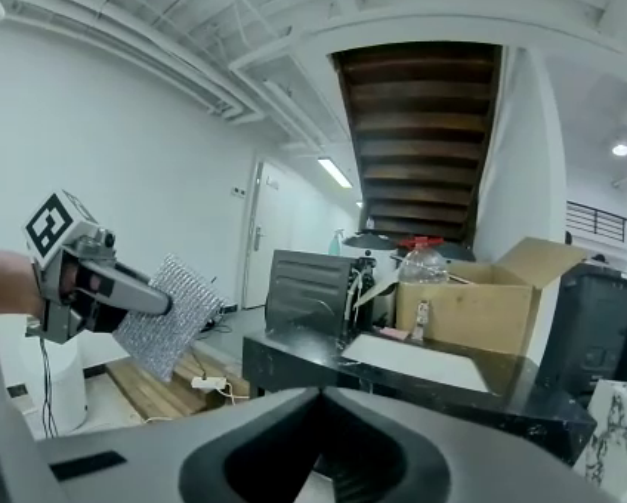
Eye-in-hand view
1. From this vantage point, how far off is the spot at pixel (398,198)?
Roughly 253.3 centimetres
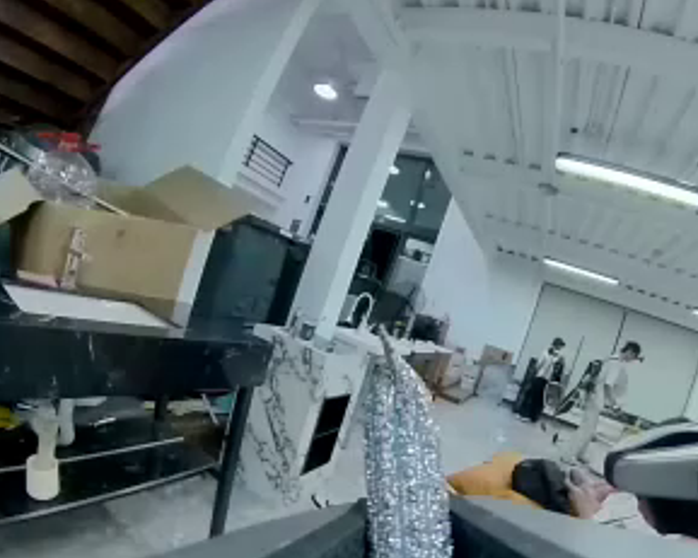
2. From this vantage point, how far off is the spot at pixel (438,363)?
Roughly 425.5 centimetres
